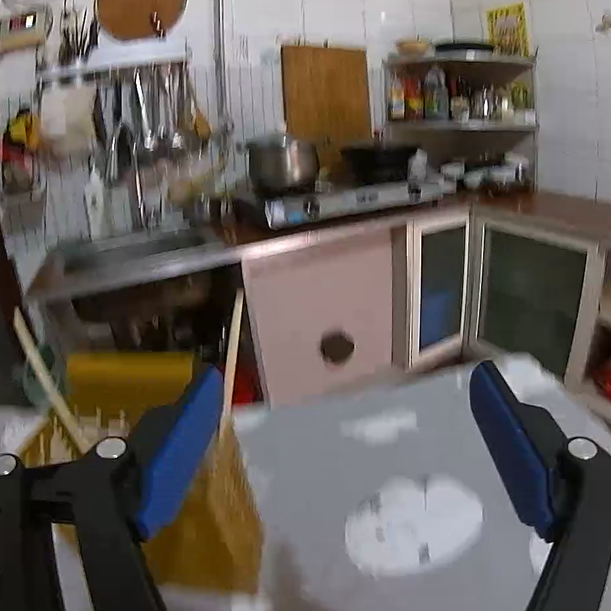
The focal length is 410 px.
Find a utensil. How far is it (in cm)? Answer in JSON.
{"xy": [282, 163], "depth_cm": 127.3}
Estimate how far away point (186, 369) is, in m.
0.24
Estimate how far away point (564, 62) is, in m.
1.53
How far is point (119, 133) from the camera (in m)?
1.12
